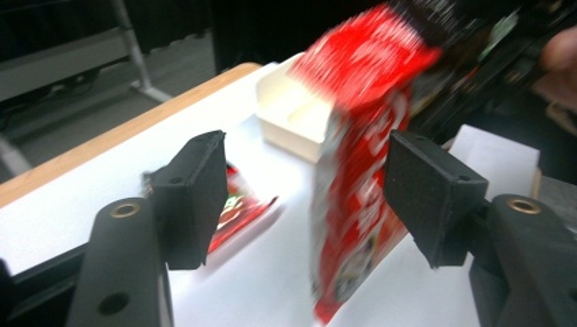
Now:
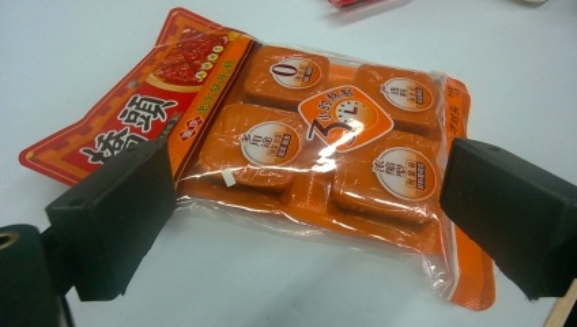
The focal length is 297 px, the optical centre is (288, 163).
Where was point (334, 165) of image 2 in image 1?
out of view
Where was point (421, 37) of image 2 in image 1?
[286, 273]
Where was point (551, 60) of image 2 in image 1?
[407, 276]
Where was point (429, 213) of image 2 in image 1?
out of view
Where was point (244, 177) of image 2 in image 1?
out of view
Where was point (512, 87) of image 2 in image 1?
out of view
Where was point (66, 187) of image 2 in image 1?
out of view
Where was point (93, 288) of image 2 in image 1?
on the gripper
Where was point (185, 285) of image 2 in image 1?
out of view
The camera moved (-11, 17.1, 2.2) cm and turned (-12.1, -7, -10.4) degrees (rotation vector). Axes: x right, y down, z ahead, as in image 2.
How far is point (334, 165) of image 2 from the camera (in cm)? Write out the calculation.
In image 1: out of view, so can't triangulate
Estimated depth ≈ 16.9 cm
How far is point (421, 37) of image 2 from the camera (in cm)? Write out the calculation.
In image 1: (286, 273)
Lens distortion: small
With the camera's turn undone = (286, 273) rotated by (12.1, 7, 10.4) degrees = (308, 208)
Disparity in y = 208 − 37 = 171 px
Pixels from centre = 208 − 163 = 45 px
Depth = (focal length × move down − pixels from centre × move ahead) / disparity = (297 × 17.1 − 45 × 2.2) / 171 = (5078.7 − 99) / 171 = 4979.7 / 171 = 29.1 cm
